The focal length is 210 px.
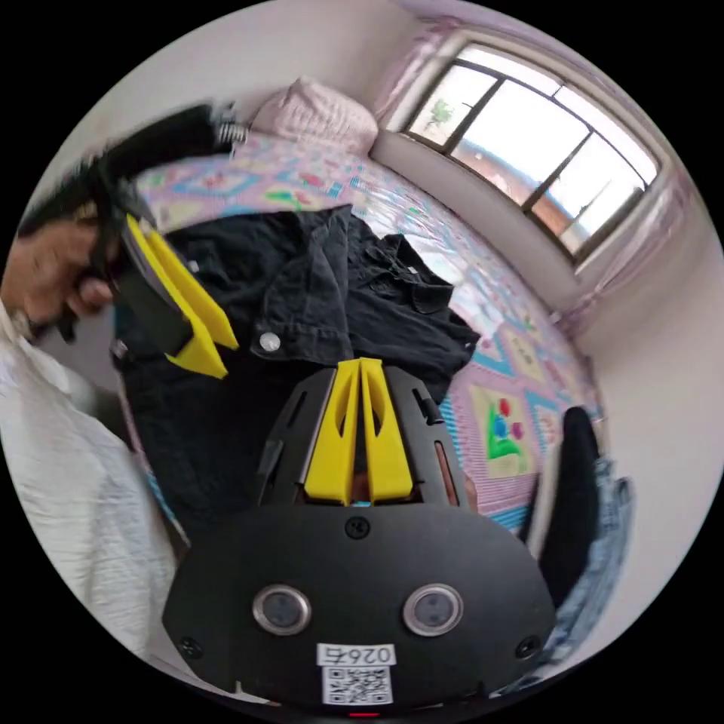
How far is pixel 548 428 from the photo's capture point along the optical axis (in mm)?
518

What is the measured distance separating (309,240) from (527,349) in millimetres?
879

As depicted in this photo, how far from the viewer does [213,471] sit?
198 mm

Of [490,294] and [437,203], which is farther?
[437,203]

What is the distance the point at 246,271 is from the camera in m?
0.317

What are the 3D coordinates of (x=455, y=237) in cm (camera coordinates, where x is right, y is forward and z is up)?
(55.2, 107.3, 78.1)

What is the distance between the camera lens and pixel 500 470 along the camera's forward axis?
363 millimetres

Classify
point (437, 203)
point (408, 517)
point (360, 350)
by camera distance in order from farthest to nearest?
1. point (437, 203)
2. point (360, 350)
3. point (408, 517)

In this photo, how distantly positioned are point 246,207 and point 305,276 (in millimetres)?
420

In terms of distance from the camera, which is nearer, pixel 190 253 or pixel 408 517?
pixel 408 517

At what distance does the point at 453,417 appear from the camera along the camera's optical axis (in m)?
0.385

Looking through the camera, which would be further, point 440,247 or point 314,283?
point 440,247

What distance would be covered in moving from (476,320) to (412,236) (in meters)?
0.444

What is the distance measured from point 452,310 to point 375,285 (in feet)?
0.757

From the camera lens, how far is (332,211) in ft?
1.618

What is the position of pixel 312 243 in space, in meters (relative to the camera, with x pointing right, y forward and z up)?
(-0.092, 0.341, 0.222)

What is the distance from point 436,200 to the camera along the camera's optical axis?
5.100 feet

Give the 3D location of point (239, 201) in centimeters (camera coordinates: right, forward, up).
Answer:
(-36.8, 45.5, 49.1)

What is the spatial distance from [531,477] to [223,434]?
0.642m

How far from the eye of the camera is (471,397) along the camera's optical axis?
0.435m

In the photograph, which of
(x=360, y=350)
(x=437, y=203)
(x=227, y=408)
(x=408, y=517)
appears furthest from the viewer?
(x=437, y=203)

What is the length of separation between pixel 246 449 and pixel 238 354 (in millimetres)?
134

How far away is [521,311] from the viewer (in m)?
0.943
